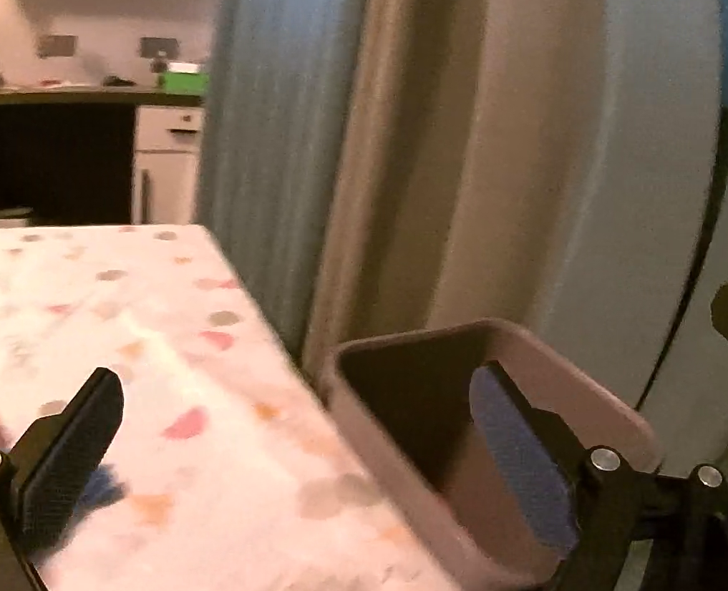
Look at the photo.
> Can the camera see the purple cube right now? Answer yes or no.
no
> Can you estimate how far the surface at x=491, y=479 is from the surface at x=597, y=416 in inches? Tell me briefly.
roughly 6.2 in
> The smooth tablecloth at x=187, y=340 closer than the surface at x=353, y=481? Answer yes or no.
no
